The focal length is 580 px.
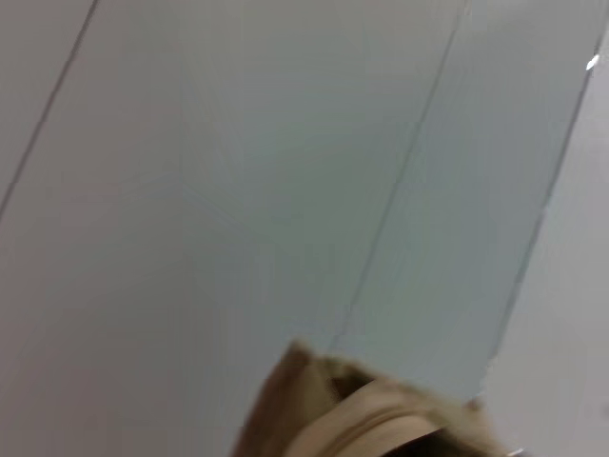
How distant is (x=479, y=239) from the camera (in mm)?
821

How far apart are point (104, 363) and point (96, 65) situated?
0.23m

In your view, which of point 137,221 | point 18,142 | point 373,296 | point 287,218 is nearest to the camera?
point 18,142

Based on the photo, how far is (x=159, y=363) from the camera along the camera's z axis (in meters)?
0.51

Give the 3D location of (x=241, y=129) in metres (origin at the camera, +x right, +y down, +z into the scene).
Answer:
(-0.051, -0.091, 0.515)

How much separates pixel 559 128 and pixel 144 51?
0.71 m

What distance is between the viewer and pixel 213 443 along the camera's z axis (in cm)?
56.1

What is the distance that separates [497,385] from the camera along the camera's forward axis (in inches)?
38.88

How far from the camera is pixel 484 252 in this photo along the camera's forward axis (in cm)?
83.8

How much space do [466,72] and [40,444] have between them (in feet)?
1.99

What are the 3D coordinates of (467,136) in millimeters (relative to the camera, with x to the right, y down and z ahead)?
(219, -122, 752)

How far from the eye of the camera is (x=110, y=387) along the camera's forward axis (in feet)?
1.57

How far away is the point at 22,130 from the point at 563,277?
82.6 cm

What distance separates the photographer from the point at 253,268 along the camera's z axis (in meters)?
0.55

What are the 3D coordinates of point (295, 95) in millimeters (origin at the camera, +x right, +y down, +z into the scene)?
(-3, -128, 548)

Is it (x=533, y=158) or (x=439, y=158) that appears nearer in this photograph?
(x=439, y=158)

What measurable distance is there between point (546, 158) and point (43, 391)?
783 mm

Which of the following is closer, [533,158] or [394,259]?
[394,259]

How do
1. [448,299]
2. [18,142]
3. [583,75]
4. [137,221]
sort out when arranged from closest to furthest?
[18,142] → [137,221] → [448,299] → [583,75]

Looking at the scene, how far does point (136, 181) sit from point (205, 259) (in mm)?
96

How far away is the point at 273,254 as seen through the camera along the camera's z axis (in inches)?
22.32

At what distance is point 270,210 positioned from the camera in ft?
1.82
